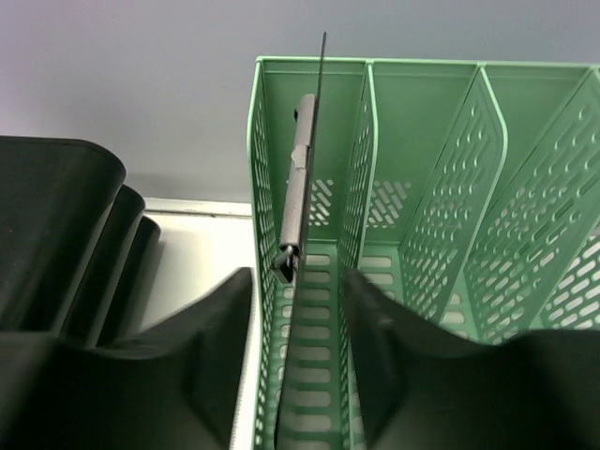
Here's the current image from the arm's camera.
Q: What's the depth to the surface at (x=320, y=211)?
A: 0.425 m
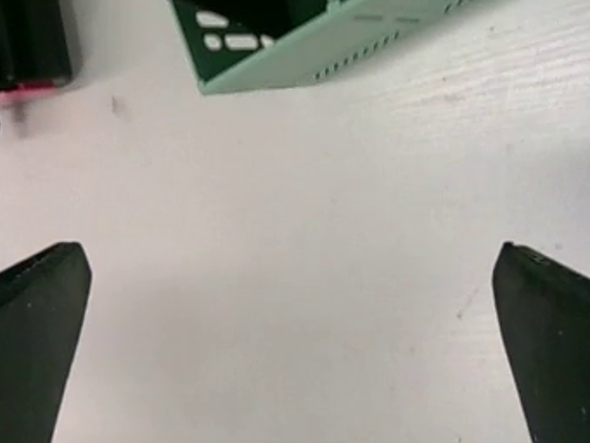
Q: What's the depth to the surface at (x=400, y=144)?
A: 0.353 m
